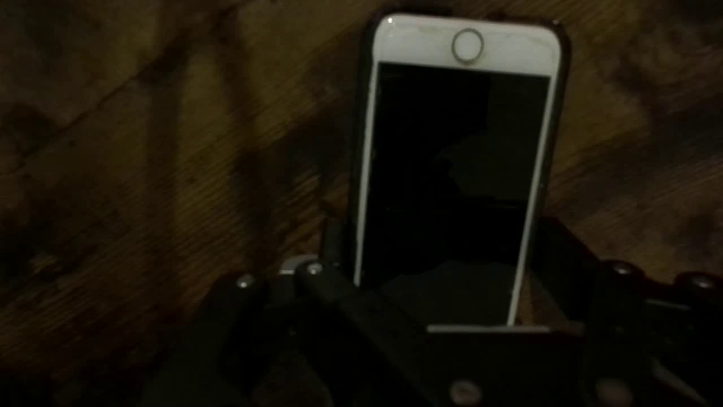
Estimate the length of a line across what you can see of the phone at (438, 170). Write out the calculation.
True span ≈ 6.9 cm
Opposite edges: (356, 163), (544, 180)
Span in the image = √((544 - 356)² + (180 - 163)²) = 189 px
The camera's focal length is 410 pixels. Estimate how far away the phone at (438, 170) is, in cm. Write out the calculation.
Depth = focal length × true span / span in the image = 410 × 6.9 / 189 = 15.0 cm
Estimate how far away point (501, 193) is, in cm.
15.3
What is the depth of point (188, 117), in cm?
15.5
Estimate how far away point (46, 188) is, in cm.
16.1
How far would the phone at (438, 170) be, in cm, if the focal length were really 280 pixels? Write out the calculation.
Depth = focal length × true span / span in the image = 280 × 6.9 / 189 = 10.2 cm
